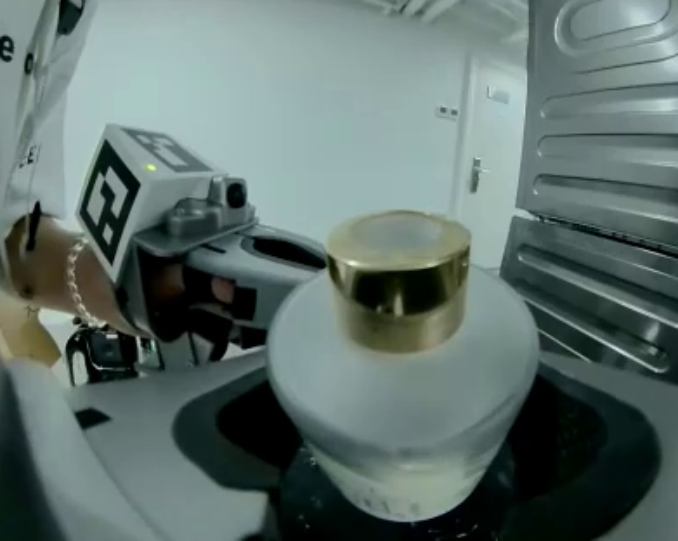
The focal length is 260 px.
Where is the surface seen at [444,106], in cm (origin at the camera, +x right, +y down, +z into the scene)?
(81.0, -132.8, 173.6)

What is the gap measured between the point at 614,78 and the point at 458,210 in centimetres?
198.2

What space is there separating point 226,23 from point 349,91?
0.99m

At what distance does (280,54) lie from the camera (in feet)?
4.72

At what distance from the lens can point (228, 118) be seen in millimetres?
1564

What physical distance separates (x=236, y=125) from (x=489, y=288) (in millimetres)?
1942

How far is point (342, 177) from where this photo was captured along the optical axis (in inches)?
72.85

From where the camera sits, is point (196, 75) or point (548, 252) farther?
point (196, 75)

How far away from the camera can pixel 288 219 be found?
190.3cm

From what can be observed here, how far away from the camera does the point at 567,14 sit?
10.15 inches

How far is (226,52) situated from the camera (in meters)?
1.38

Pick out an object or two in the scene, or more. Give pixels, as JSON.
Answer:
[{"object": "gold cap", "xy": [397, 276]}]

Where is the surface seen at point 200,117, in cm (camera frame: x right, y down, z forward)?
(-96.6, -95.1, 153.1)

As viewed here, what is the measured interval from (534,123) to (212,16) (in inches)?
81.29

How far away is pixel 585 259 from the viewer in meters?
0.38

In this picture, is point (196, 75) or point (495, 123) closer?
point (196, 75)

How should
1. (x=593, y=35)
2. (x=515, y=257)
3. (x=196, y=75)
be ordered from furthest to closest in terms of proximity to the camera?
(x=196, y=75) → (x=515, y=257) → (x=593, y=35)

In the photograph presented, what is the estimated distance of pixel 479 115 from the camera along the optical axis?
1798 millimetres
